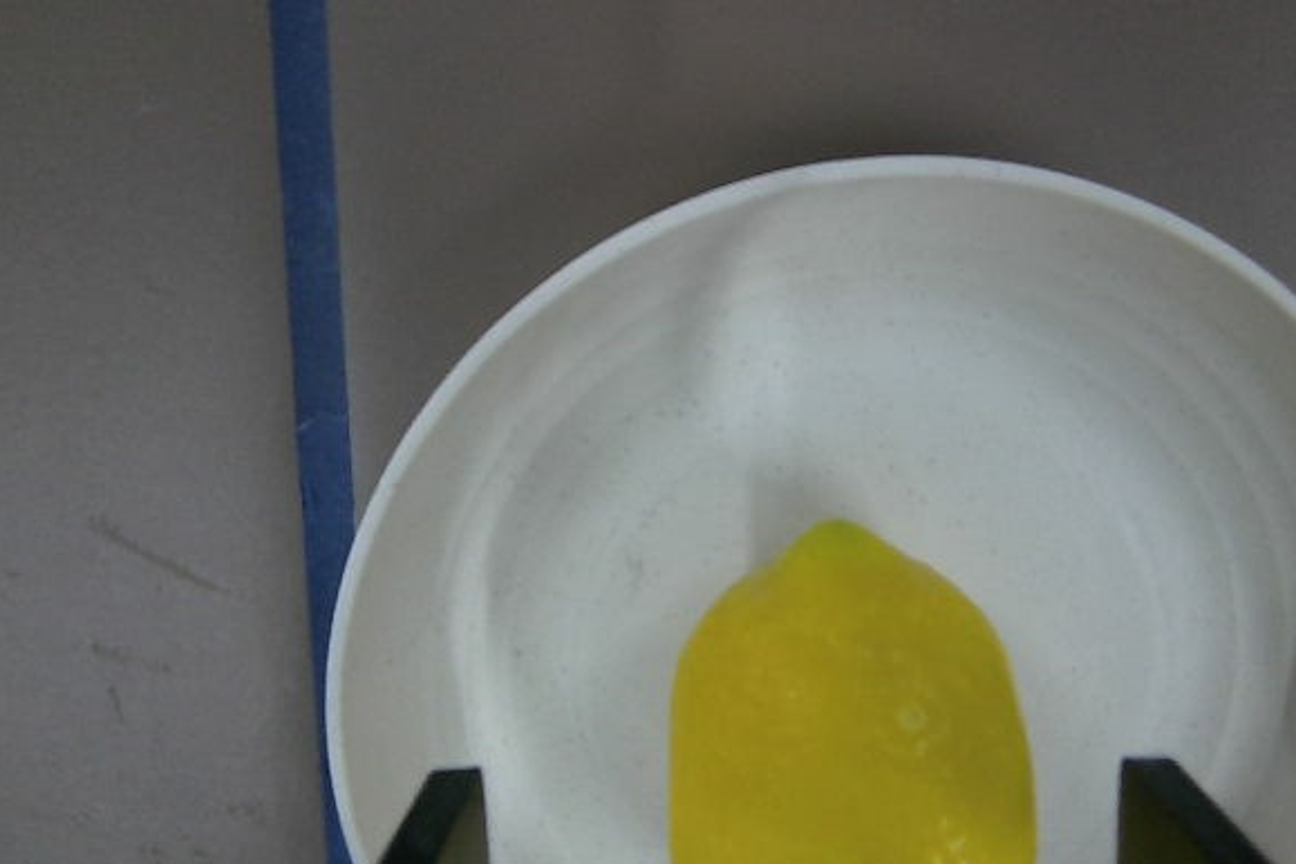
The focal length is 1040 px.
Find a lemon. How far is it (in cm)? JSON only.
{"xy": [851, 764], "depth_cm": 14.7}
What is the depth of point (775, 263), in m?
0.18
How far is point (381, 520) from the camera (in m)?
0.17
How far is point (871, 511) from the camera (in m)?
0.20
